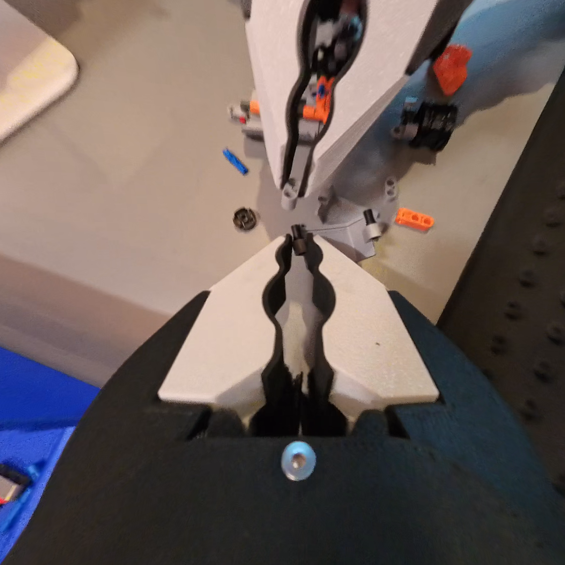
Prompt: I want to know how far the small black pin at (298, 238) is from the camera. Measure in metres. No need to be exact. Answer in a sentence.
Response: Relative to the camera, the small black pin at (298, 238) sits at a depth of 0.14 m.

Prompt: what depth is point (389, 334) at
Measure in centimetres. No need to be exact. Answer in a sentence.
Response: In camera coordinates, point (389, 334) has a depth of 8 cm.

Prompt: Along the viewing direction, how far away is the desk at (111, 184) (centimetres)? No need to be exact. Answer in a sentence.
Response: The desk at (111, 184) sits 21 cm from the camera.

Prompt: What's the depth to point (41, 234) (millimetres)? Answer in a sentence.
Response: From the lens, point (41, 234) is about 208 mm away.

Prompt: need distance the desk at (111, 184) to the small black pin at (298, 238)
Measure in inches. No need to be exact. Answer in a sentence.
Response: Taking depth into account, the desk at (111, 184) and the small black pin at (298, 238) are 6 in apart.

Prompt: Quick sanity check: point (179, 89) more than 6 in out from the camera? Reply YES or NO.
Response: YES

